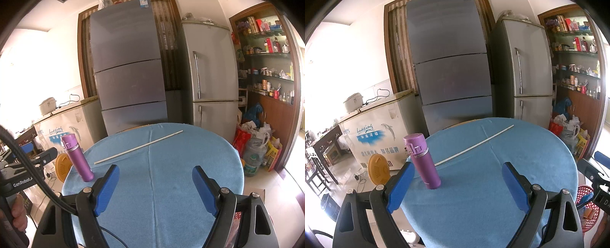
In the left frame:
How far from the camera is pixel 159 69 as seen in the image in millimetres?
808

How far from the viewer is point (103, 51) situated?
71.3 centimetres

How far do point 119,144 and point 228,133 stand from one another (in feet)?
3.533

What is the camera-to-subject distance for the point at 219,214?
53 mm

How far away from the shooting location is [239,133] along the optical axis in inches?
40.99

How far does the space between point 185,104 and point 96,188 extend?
1.362 m

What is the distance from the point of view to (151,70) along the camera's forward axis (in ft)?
2.659

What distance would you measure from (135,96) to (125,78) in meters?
0.174

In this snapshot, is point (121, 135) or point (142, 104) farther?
point (142, 104)

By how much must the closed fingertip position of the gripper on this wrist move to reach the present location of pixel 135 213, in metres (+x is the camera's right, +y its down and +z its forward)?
(-0.060, 0.208, 0.165)

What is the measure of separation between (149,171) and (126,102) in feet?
2.136

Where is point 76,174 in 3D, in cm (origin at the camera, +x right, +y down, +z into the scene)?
(-39.4, 20.4, 46.6)

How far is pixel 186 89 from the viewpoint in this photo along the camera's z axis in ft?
3.784

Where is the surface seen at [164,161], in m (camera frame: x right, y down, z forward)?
(0.043, 0.123, 0.506)

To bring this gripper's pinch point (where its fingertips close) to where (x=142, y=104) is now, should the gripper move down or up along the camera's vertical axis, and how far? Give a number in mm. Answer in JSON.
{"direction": "up", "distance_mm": 274}

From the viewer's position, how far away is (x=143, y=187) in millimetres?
391

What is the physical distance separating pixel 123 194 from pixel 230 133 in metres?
1.190

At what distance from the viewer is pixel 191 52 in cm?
76.5

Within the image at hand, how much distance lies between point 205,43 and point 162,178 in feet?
3.545

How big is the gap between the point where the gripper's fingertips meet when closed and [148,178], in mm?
329

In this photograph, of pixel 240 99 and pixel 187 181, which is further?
pixel 240 99

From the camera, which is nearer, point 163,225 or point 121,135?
point 163,225

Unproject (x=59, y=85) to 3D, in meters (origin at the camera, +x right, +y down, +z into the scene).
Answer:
(-1.571, -0.798, 1.337)

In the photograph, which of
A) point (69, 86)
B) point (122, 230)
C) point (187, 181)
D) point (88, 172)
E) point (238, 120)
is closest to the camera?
point (122, 230)

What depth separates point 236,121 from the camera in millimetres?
1015

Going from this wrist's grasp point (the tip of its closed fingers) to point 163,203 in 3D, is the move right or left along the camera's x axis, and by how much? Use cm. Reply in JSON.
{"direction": "right", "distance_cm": 2.8}

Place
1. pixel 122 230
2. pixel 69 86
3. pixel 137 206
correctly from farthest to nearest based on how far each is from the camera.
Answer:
pixel 69 86 > pixel 137 206 > pixel 122 230
